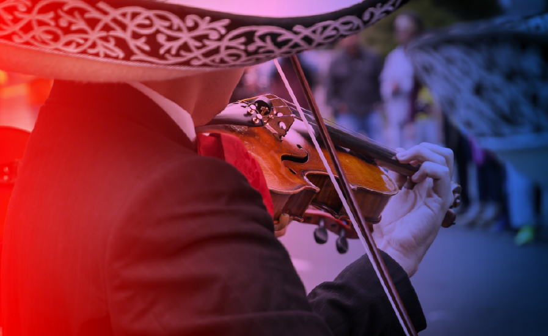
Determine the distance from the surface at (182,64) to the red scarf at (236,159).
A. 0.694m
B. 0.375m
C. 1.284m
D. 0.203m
D
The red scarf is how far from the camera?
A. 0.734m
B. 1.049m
B
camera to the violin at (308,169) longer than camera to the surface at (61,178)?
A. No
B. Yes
B
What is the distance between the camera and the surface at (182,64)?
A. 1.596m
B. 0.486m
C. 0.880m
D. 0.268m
C
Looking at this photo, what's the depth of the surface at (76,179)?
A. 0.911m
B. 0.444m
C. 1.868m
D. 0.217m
A
